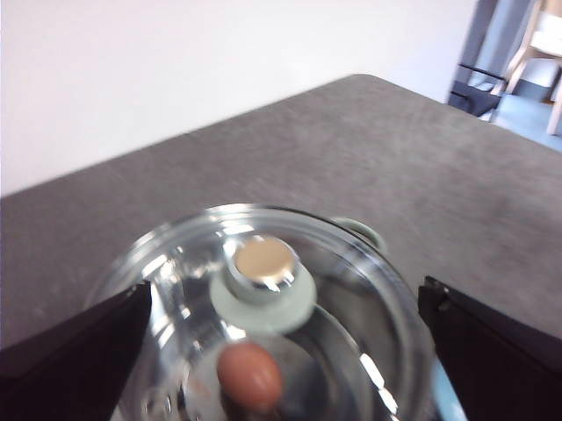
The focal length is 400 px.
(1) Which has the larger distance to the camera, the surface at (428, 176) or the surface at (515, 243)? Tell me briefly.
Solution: Farther: the surface at (428, 176)
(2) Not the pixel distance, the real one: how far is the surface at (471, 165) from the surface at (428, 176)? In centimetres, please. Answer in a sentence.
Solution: It's about 10.5 cm.
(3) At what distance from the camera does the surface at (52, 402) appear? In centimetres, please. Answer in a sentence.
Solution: The camera is 8.3 cm from the surface at (52, 402).
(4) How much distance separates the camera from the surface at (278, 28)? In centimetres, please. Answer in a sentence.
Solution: It's 78.9 cm away.
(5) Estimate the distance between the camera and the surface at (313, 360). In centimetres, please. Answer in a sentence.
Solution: The surface at (313, 360) sits about 38.7 cm away.
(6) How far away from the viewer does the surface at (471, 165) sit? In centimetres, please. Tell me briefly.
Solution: Maybe 74.0 cm.
